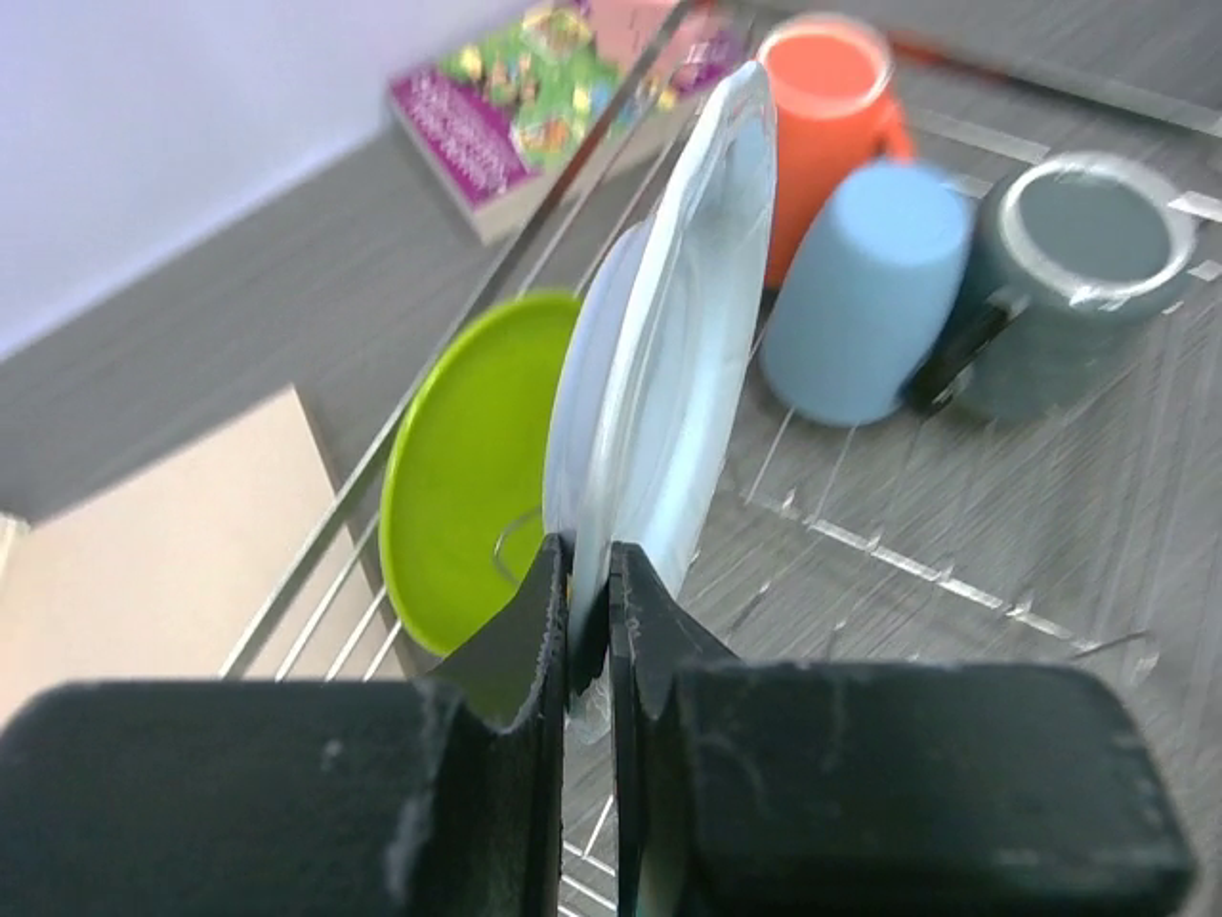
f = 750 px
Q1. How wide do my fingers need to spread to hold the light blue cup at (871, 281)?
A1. Around 2.6 inches

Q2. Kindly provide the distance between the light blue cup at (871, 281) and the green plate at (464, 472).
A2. Around 6.7 inches

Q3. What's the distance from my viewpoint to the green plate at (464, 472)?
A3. Around 10.9 inches

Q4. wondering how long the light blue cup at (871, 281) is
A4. Around 4.8 inches

